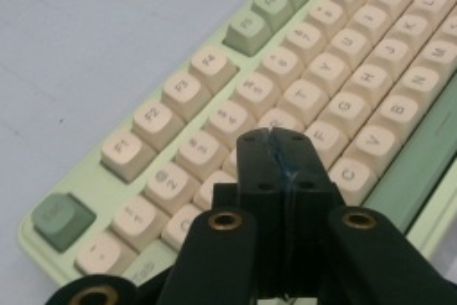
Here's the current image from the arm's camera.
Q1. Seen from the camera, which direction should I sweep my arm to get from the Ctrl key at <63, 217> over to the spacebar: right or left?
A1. Right.

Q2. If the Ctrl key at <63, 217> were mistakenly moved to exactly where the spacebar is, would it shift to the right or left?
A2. Right.

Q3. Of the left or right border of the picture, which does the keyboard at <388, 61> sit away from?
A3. Left.

